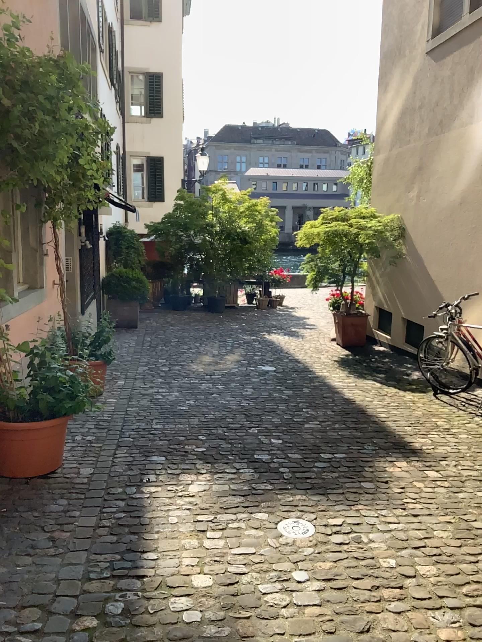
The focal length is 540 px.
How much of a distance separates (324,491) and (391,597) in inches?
39.4

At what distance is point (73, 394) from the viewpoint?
3471mm

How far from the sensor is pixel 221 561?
7.89ft

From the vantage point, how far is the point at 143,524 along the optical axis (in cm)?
273

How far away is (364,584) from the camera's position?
2.29 metres

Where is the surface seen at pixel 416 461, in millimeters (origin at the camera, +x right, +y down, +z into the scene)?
(1224, 998, 3768)

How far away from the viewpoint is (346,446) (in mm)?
4027

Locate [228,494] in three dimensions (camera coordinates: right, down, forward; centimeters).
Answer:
(-8, 101, 312)

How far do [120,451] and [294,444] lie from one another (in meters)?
1.27

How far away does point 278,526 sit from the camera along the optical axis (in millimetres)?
2744

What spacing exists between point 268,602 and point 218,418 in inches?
97.2

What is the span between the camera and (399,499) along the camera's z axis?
313 centimetres

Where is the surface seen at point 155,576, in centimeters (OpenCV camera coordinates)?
(-37, 109, 228)

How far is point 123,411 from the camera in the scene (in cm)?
468

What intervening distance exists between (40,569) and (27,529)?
0.39 meters

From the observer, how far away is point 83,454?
3682mm
